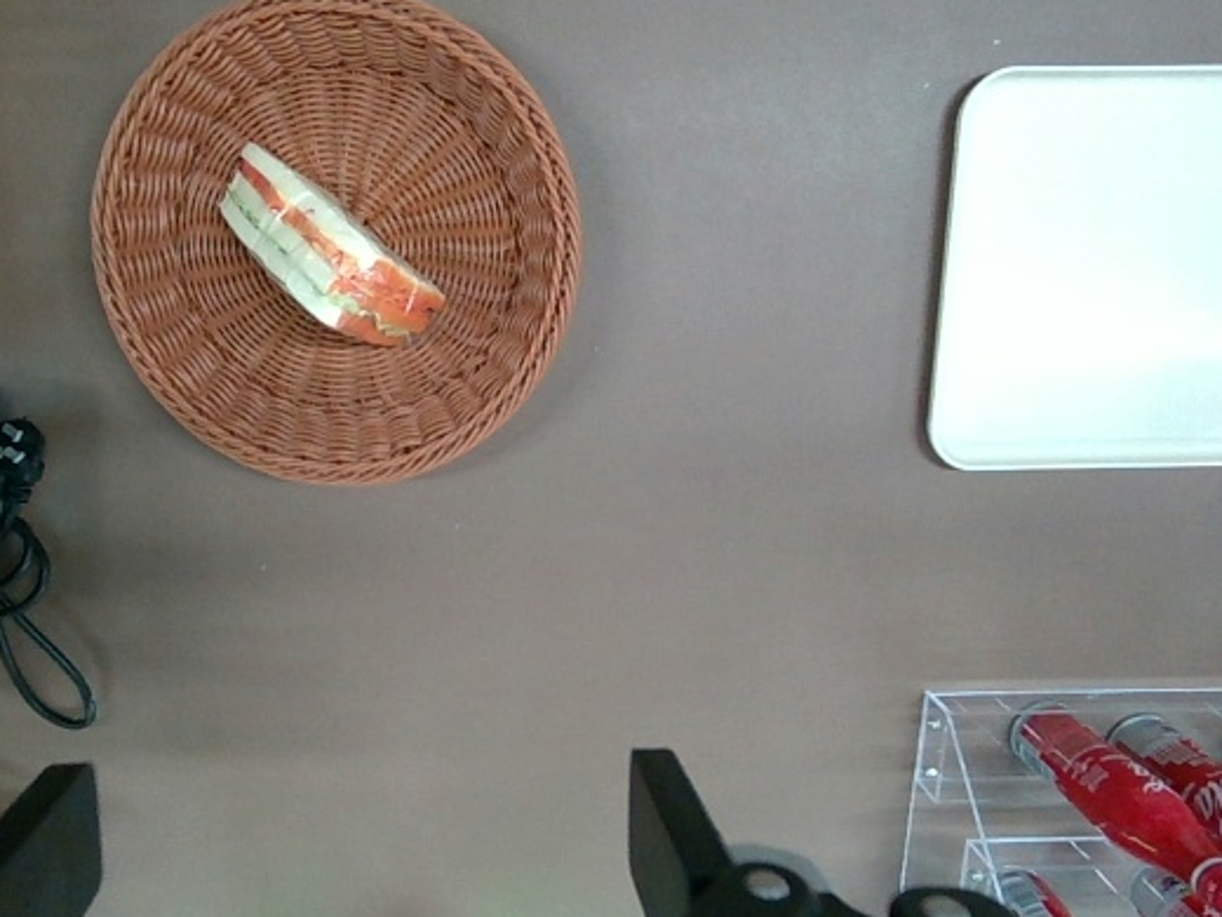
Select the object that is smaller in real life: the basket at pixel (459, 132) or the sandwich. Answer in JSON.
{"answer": "sandwich"}

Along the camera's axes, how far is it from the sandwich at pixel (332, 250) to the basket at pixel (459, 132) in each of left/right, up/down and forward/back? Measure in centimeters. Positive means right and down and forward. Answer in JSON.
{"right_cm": 6.4, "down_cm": -9.2, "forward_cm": 8.6}

